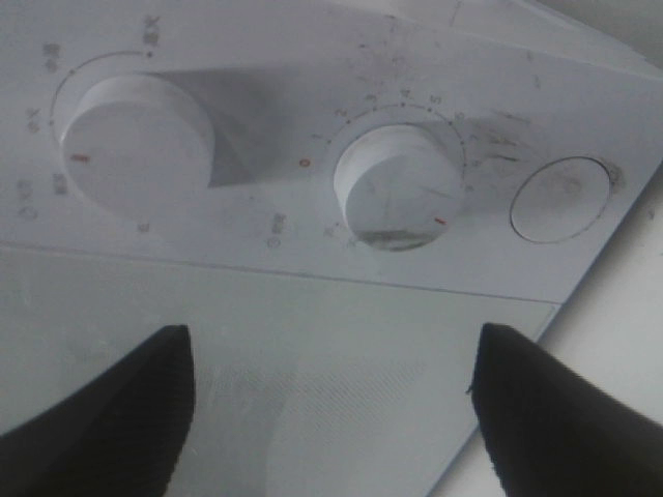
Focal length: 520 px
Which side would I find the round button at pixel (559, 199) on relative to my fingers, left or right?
right
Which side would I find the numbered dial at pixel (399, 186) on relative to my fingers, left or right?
right
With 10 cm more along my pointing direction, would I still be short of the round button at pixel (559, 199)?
no
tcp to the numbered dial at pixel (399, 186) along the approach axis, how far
0.041 m
